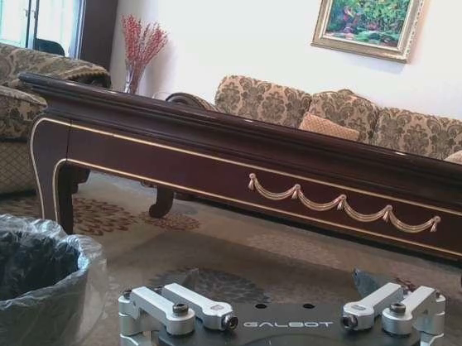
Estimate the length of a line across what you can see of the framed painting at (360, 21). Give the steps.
Physical size ~ 79.0 cm
Edge pixels: (320, 14), (415, 31)
Size in pixels = sqrt((415 - 320)**2 + (31 - 14)**2) = 97 px
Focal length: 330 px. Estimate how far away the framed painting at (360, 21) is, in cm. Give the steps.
Distance = focal length * physical size / size in pixels = 330 * 79.0 / 97 = 268.8 cm
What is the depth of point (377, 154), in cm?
71.9
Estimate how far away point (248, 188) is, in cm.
80.5
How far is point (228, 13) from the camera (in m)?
2.828
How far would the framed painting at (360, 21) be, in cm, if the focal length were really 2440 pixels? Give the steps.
Distance = focal length * physical size / size in pixels = 2440 * 79.0 / 97 = 1987.2 cm
